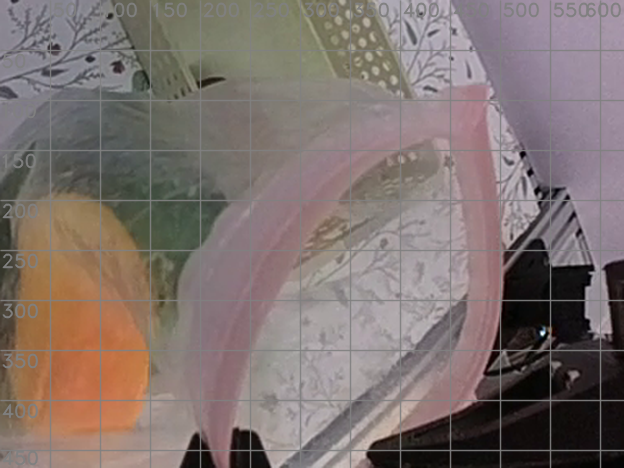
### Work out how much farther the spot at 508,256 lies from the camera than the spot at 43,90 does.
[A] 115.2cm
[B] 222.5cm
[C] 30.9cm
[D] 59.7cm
[C] 30.9cm

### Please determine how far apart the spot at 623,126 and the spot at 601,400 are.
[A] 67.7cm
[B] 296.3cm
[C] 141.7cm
[A] 67.7cm

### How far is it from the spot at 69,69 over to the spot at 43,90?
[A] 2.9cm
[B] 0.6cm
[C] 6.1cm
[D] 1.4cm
[A] 2.9cm

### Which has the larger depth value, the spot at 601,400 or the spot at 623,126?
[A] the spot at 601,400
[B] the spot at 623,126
[B] the spot at 623,126

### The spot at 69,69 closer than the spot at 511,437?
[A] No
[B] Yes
[A] No

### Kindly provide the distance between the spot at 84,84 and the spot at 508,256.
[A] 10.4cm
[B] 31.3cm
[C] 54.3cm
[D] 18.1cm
[C] 54.3cm

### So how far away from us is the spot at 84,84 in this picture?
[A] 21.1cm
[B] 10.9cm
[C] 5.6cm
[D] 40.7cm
[D] 40.7cm

